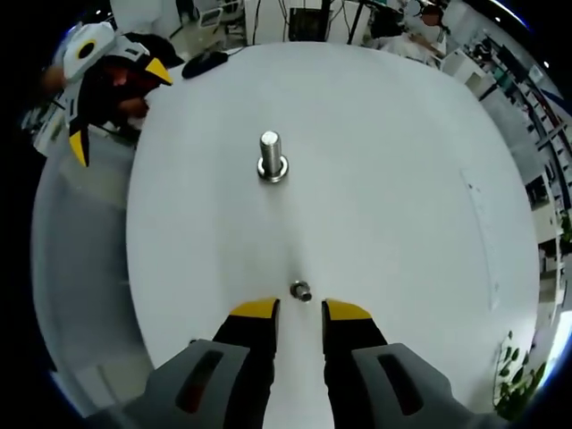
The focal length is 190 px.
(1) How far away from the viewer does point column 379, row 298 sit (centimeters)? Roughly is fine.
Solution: 19 centimeters
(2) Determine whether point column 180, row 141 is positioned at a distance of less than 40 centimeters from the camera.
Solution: yes
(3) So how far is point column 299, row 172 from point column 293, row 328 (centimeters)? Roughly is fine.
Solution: 18 centimeters
